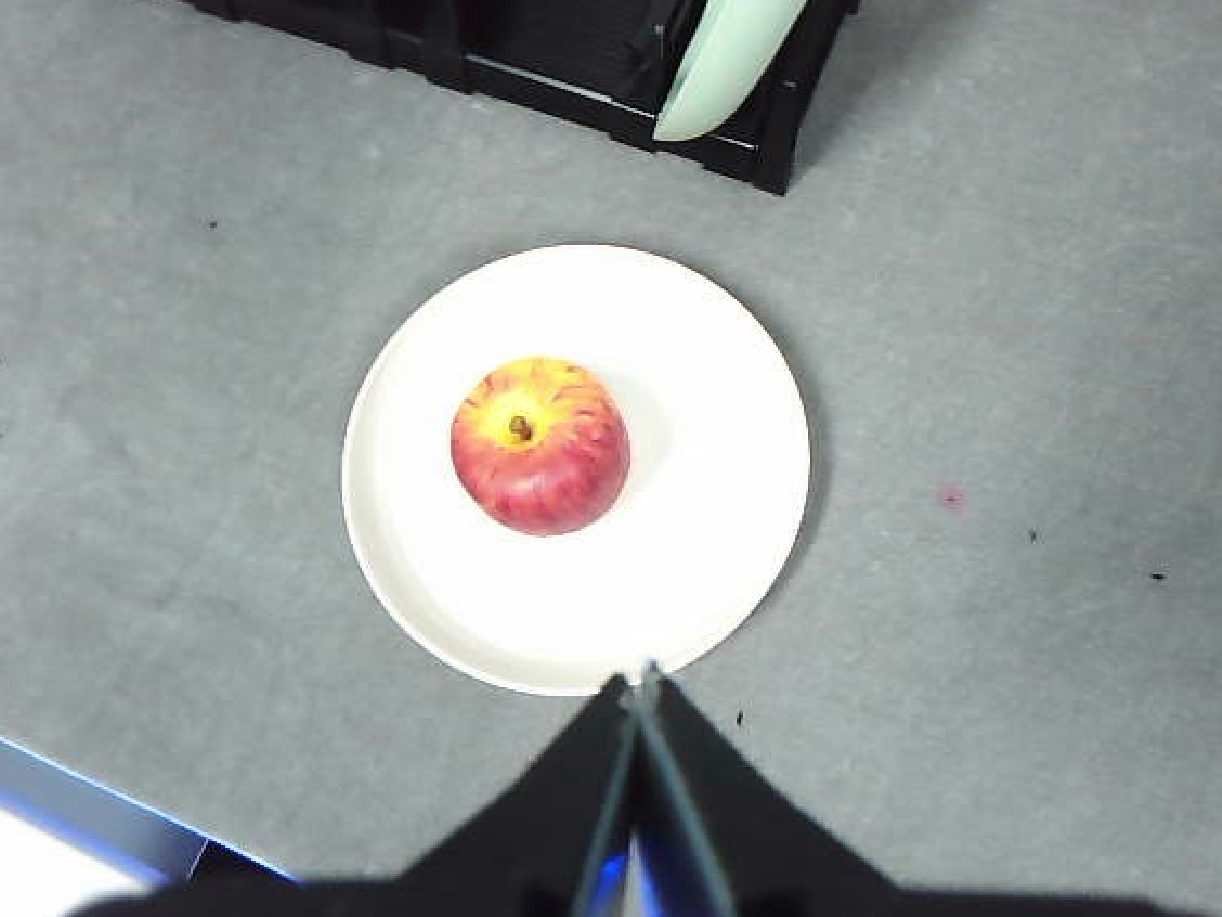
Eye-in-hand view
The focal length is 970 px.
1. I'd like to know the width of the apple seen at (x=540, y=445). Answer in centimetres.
about 6.8 cm
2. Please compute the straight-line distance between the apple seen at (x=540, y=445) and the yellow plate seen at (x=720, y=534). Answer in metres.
about 0.097 m
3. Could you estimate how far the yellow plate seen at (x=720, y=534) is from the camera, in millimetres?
about 434 mm
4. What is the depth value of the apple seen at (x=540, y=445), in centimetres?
about 38.4 cm
